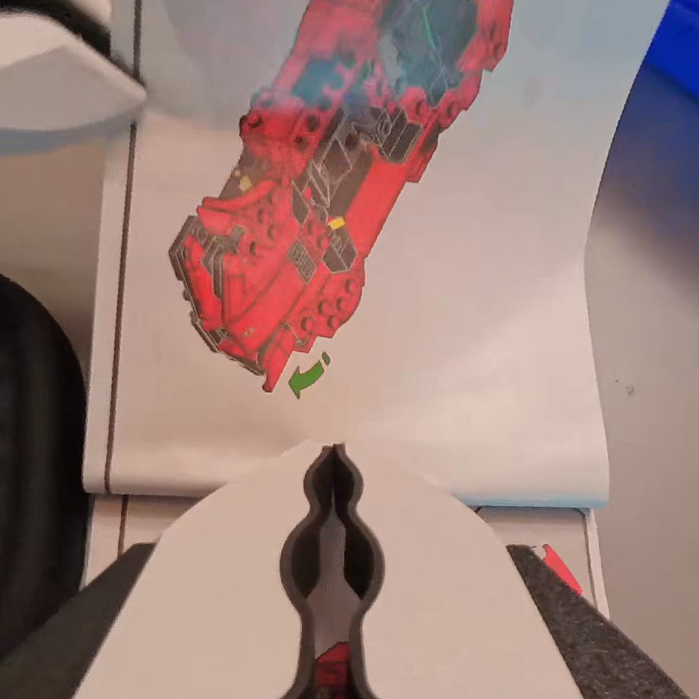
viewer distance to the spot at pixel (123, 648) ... 7.0 cm
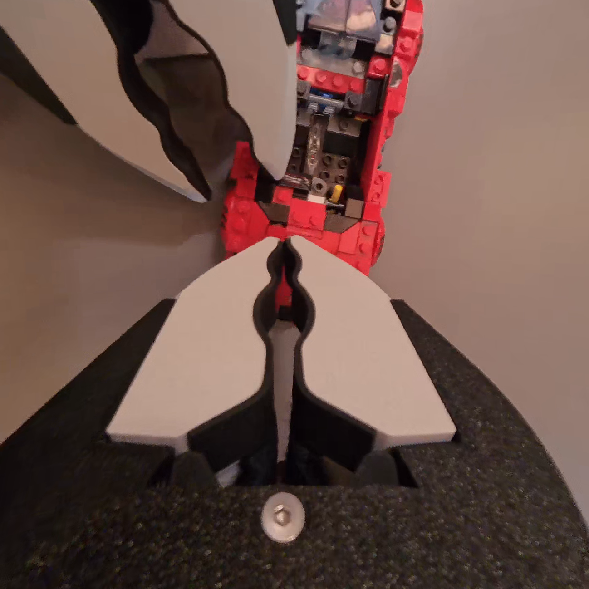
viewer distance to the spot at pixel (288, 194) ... 15.8 cm
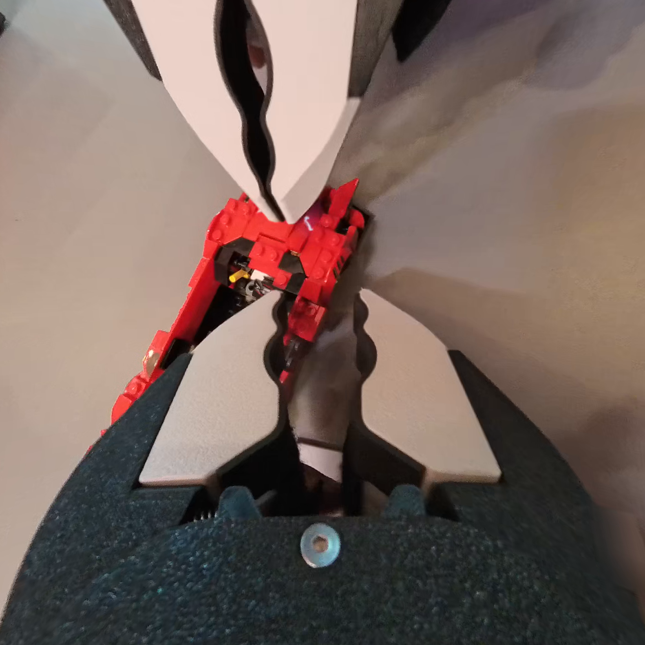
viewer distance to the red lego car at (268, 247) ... 15.0 cm
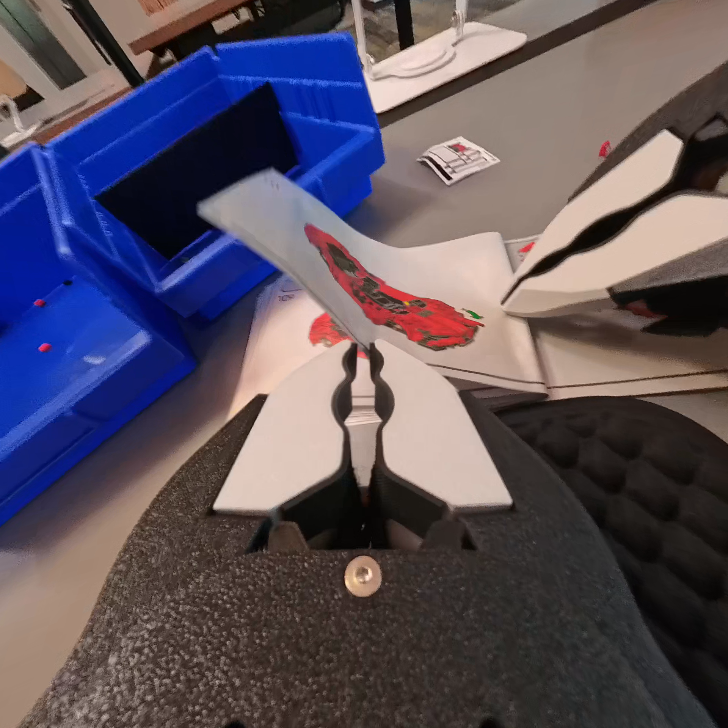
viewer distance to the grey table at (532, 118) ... 29.2 cm
